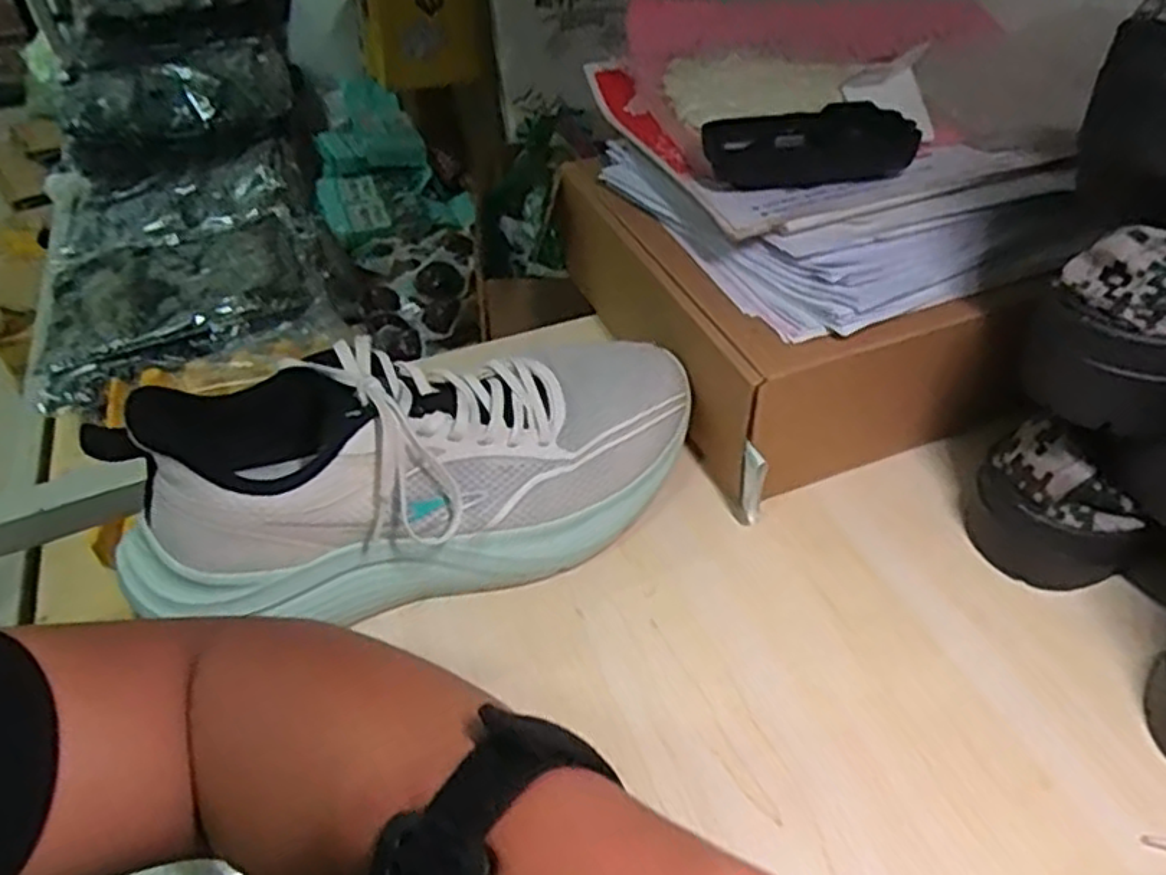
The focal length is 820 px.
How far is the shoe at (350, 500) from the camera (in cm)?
39.3
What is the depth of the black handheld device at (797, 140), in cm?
46.3
